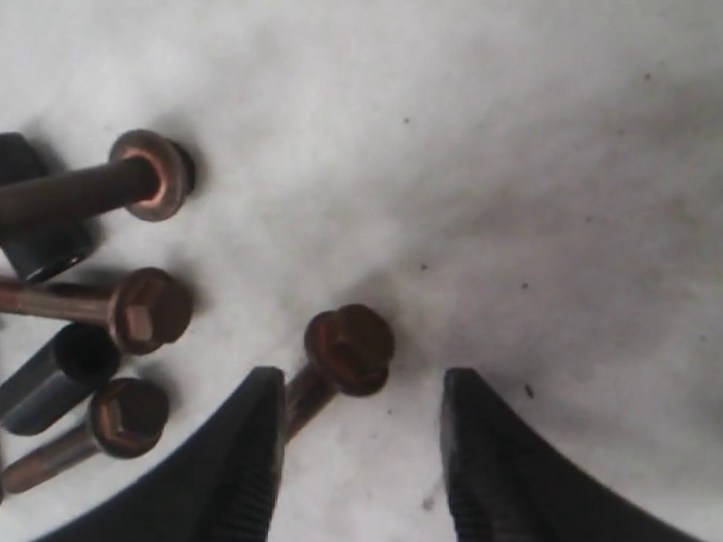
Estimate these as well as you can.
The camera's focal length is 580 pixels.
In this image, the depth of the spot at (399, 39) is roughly 4 inches.
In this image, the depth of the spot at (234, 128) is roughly 5 inches.
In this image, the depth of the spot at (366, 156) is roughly 5 inches.
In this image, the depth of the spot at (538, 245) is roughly 4 inches.
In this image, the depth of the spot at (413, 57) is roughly 4 inches.
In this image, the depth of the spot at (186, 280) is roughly 6 inches.
